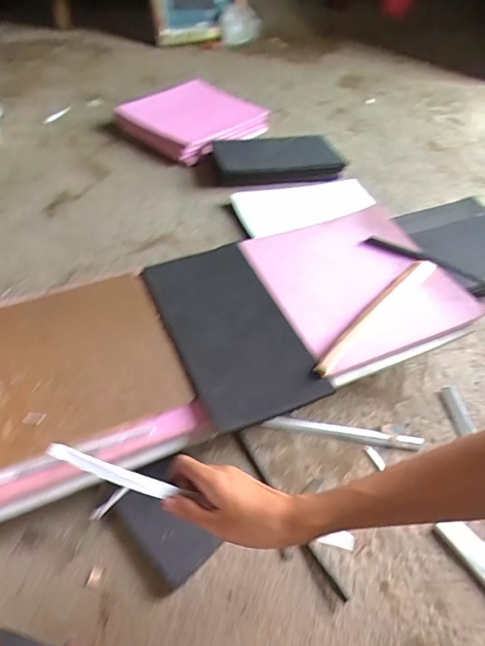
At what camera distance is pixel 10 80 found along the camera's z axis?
135.1 centimetres

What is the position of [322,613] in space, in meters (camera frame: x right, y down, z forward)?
(0.081, 0.293, 0.442)

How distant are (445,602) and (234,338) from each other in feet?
1.18

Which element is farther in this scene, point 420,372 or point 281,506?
point 420,372

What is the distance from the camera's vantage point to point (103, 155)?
39.74 inches

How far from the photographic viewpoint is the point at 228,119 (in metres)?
1.14

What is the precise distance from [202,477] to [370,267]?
0.45 m

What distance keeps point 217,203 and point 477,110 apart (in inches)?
43.45

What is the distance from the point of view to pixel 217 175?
1.02 m

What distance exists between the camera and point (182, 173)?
968 mm

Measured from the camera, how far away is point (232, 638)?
42.4cm

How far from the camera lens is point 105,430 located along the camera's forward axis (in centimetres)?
47.9

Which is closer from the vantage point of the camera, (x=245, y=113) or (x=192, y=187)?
(x=192, y=187)

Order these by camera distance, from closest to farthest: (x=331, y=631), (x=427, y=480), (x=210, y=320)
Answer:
(x=427, y=480) < (x=331, y=631) < (x=210, y=320)

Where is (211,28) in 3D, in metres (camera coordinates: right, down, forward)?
(-0.121, -1.149, 1.713)

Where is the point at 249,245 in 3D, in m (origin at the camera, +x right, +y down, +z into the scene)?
(0.010, -0.118, 0.665)

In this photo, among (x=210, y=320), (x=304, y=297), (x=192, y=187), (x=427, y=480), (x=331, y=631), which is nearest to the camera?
(x=427, y=480)

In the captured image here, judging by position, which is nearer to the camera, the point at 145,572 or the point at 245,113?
the point at 145,572

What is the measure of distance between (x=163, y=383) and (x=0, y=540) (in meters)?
0.24

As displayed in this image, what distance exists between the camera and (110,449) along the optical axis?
467mm

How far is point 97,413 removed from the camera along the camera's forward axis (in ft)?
1.61

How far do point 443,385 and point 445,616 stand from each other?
0.947 ft

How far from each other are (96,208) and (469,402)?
0.75m
